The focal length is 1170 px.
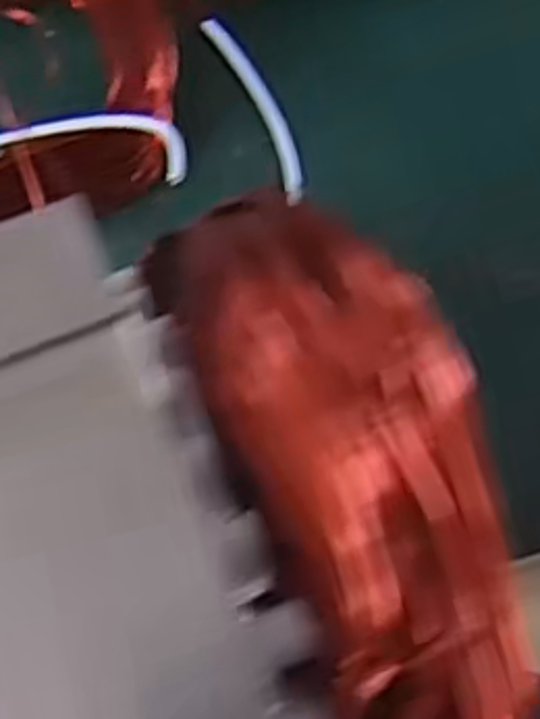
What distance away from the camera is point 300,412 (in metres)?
0.134

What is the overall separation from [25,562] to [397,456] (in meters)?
0.042

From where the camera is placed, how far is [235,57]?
1.134 feet

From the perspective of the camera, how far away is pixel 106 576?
0.387 feet

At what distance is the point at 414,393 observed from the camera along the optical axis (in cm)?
13.5

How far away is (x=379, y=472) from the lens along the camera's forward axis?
0.130 meters

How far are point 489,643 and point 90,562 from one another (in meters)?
0.043

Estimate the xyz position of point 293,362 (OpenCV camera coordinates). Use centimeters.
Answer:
(0.3, 0.0, 13.8)

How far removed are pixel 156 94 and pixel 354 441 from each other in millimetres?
242

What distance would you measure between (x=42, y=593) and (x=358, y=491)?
1.38 inches

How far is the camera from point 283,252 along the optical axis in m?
0.149

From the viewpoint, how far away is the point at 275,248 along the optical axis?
15.0 cm

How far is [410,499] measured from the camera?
130mm

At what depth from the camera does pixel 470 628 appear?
0.421 ft

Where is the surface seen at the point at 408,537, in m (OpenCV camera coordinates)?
(0.015, 0.019, 0.128)

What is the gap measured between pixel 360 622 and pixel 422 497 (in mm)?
15

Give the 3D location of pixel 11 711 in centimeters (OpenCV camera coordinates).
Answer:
(-2.5, 3.3, 11.4)
